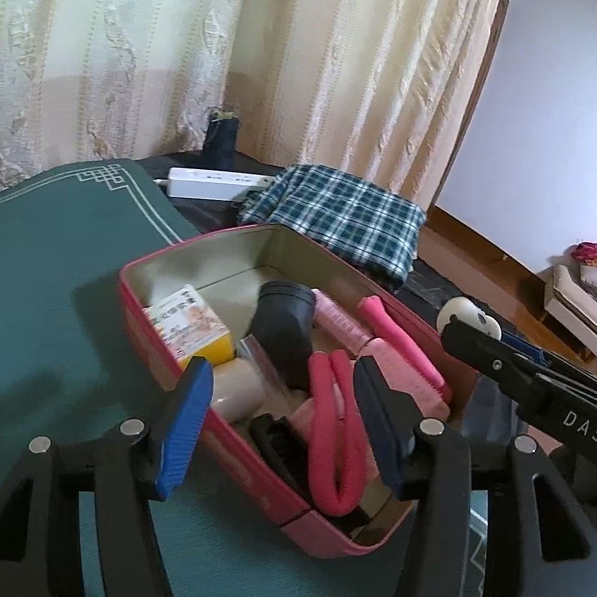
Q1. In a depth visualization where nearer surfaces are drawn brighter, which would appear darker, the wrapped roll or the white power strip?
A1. the white power strip

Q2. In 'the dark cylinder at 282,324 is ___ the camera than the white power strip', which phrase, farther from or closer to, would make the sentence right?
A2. closer to

